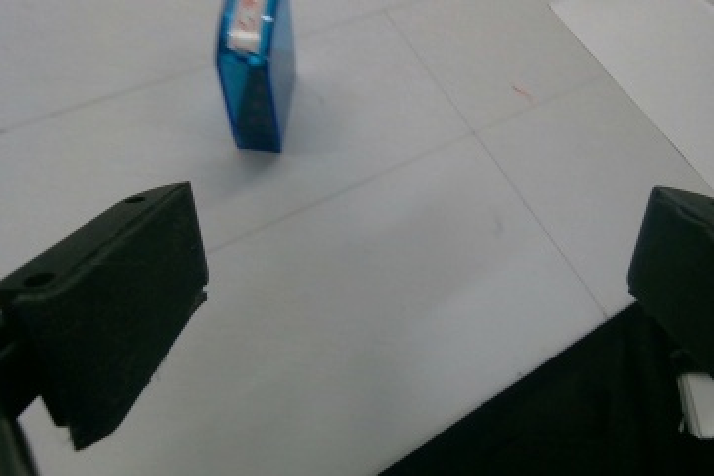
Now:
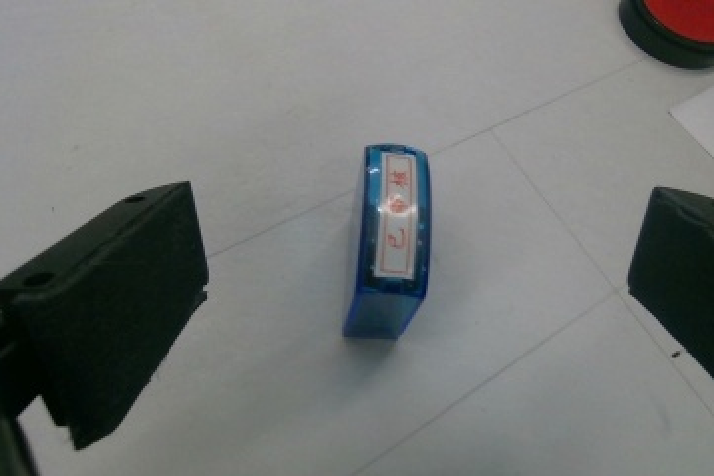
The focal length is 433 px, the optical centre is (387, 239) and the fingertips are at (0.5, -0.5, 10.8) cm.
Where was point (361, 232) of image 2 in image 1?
[222, 22]
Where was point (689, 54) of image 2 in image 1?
out of view
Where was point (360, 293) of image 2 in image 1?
[220, 65]
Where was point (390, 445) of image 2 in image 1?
[266, 223]
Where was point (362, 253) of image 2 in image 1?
[221, 38]
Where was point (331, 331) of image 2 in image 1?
[227, 145]
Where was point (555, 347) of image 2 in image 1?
[414, 168]
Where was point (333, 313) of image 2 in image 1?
[231, 132]
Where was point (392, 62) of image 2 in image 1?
out of view
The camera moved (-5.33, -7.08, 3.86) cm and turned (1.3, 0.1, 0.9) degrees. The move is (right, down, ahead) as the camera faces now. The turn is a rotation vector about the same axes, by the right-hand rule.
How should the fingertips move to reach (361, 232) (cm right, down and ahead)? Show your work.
In image 1: (222, 22)
Lens distortion: small
With the camera's turn undone = (222, 22) rotated by (-1.3, -0.1, -0.9) degrees = (220, 37)
Parallax in y = 37 - 232 = -195 px
Pixels from centre = 37 - 239 = -202 px
Depth = (focal length × move down - pixels from centre × move ahead) / parallax = (433 × (-7.08) - (-202) × 3.86) / (-195) = (-3065.64 - (-779.72)) / (-195) = -2285.92 / (-195) = 11.7 cm
Right of the camera = (x - centre x) × depth / focal length = (361 - 387) × 11.7 / 433 = -0.7 cm
Down from the camera = (y - centre y) × depth / focal length = (232 - 239) × 11.7 / 433 = -0.2 cm
From the fingertips = (right, down, depth) - fingertips = (-0.7, -0.2, 11.7) - (0.5, -0.5, 10.8) = (-1.2, 0.3, 0.9) cm
If I closed now, would that point be between the fingertips? maybe
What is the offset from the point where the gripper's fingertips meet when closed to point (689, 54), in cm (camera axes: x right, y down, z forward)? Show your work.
In image 1: out of view, so can't triangulate
Depth by eye ≈ 23.3 cm
Right of the camera ≈ 16.4 cm
Down from the camera ≈ -10.0 cm
From the fingertips = (right, down, depth) - fingertips = (16.4, -10.0, 23.3) - (0.5, -0.5, 10.8) = (15.9, -9.5, 12.5) cm
If I closed now, would that point be between the fingertips? no
